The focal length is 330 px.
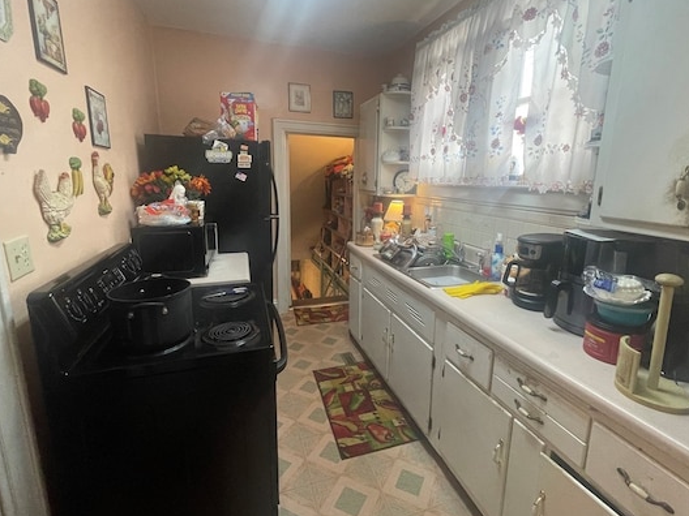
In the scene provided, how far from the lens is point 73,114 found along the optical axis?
4.17 ft

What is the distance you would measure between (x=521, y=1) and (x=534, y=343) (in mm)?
1602

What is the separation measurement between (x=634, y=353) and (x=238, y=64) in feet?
10.7

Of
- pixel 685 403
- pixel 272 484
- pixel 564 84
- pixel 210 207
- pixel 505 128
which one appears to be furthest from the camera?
pixel 210 207

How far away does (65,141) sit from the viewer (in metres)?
1.21

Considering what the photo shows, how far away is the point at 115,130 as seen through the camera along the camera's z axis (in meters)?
1.75

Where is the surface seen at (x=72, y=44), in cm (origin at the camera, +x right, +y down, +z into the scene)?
(-103, -82, 129)

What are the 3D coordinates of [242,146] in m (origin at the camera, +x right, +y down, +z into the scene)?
(-0.67, -0.75, 2.22)

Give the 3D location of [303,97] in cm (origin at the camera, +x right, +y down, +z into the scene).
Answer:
(-37, -151, 304)

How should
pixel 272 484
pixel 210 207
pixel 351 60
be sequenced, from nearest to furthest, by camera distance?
pixel 272 484, pixel 210 207, pixel 351 60

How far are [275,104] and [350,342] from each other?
224 centimetres

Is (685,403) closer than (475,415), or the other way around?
(685,403)

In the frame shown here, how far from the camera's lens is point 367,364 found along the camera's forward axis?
263 centimetres

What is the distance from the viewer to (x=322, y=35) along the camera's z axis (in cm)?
268

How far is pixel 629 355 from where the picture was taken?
799 millimetres

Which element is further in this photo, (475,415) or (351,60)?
(351,60)

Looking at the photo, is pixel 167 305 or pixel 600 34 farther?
pixel 600 34

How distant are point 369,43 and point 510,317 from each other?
2666mm

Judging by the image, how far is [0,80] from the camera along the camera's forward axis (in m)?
0.87

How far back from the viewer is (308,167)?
529cm

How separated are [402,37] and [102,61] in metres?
2.17

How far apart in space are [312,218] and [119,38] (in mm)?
3964

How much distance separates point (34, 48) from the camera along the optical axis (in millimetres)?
1021
